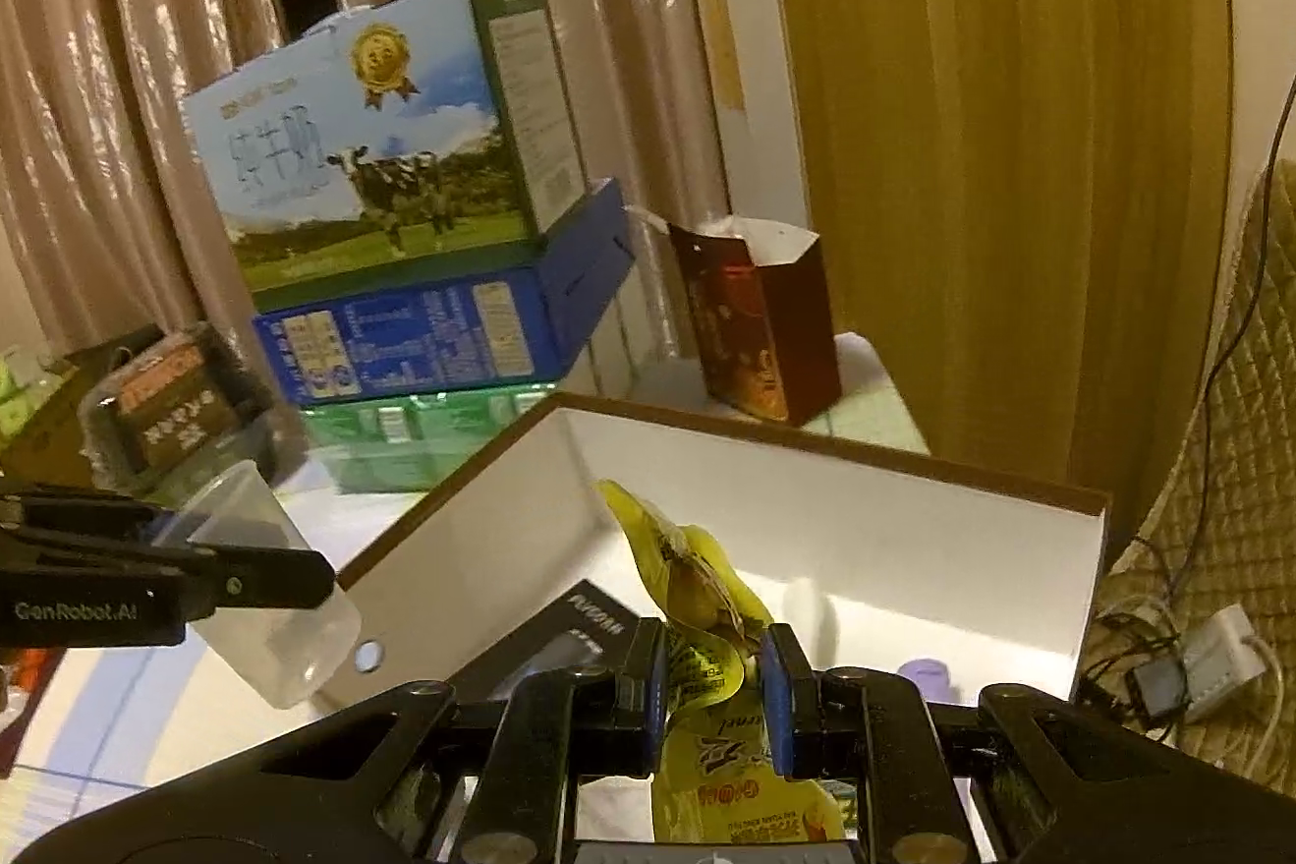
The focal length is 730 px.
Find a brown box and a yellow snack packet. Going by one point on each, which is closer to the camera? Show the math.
Brown box: pixel (751, 273), depth: about 49.8 cm
Yellow snack packet: pixel (717, 788), depth: about 11.8 cm
Depths: 11.8 < 49.8
Closer to the camera: yellow snack packet
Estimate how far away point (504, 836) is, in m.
0.057
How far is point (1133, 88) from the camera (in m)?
0.564
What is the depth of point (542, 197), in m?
0.458
